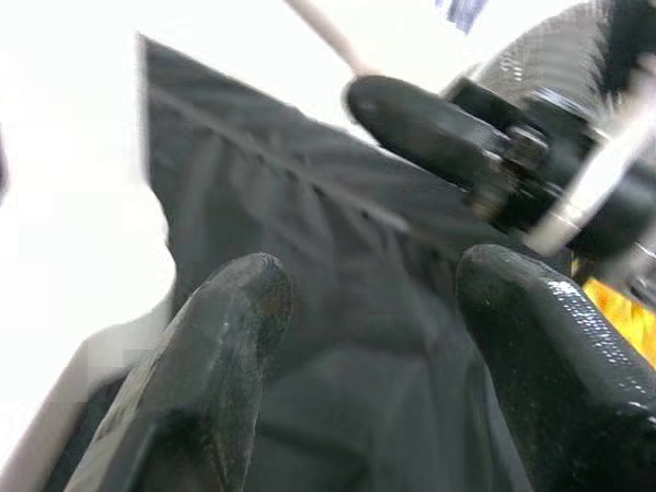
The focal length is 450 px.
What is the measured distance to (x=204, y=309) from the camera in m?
0.071

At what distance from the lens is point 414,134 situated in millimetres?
163

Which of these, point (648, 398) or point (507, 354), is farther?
point (507, 354)

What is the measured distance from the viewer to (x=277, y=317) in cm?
9.3

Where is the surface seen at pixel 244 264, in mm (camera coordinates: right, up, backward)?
(-17, -4, -92)

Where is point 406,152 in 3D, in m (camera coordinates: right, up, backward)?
(0.030, 0.036, -0.169)

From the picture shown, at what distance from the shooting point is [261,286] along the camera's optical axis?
8.5cm

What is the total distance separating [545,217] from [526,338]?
0.109 metres

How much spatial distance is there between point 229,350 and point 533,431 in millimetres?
49

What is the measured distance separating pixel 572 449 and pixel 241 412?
0.048m

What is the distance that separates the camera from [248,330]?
0.072 m

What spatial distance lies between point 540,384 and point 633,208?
126mm

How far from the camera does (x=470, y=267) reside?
93mm

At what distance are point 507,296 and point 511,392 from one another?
0.017 m

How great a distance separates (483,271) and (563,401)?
0.102 feet

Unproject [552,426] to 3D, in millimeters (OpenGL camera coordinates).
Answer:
(33, -26, -64)

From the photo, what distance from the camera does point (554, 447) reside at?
0.064m

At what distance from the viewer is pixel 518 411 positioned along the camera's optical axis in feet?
0.241

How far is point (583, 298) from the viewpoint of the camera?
6.8 centimetres
